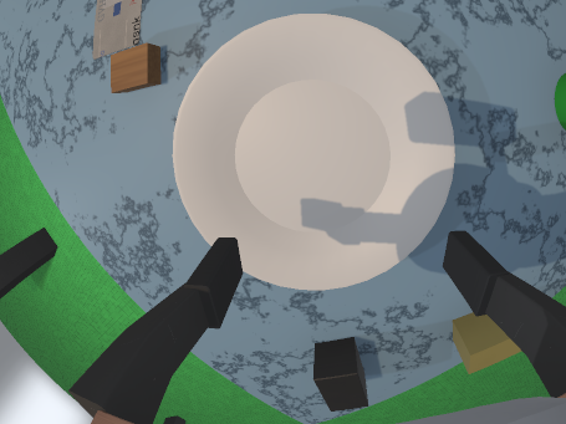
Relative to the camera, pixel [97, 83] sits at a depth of 183 millimetres.
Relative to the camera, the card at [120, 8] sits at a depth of 156 millimetres.
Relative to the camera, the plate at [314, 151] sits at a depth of 176 millimetres.
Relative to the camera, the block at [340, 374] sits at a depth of 199 millimetres.
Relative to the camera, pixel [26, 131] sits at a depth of 211 millimetres.
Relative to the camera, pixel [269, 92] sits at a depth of 167 millimetres.
